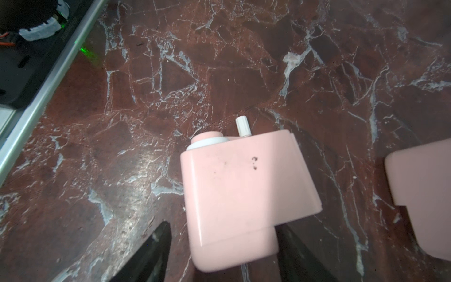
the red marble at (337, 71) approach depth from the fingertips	15 centimeters
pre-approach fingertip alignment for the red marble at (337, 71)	Right 14 centimeters; up 7 centimeters
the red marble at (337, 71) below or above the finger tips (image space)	Above
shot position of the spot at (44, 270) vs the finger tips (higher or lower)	Lower
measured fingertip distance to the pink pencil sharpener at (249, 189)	3 centimeters
